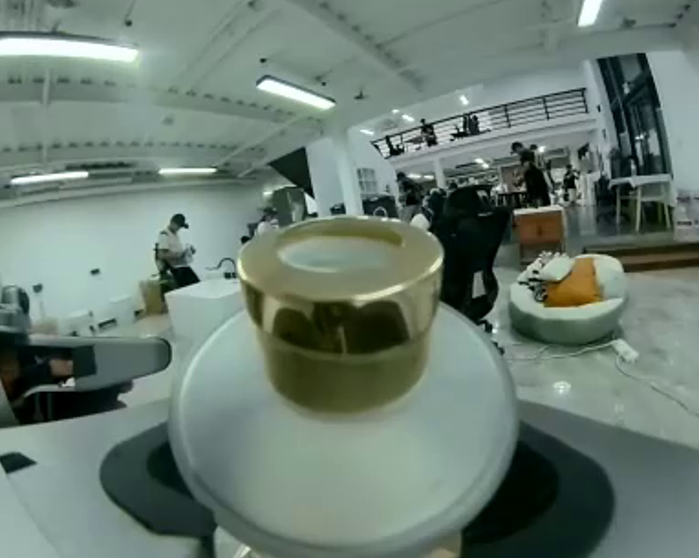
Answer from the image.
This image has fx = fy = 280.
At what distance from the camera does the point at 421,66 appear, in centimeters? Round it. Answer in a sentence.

From the lens, the point at 421,66 is about 287 cm away.

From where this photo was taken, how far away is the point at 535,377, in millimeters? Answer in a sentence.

The point at 535,377 is at a depth of 1350 mm.

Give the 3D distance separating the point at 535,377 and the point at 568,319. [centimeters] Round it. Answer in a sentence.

In the real scene, the point at 535,377 and the point at 568,319 are separated by 45 cm, point to point.

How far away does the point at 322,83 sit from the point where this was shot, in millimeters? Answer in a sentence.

The point at 322,83 sits 2980 mm from the camera.

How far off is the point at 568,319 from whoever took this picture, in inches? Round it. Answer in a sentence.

The point at 568,319 has a depth from the camera of 57 in.

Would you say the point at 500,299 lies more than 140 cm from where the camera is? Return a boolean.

true

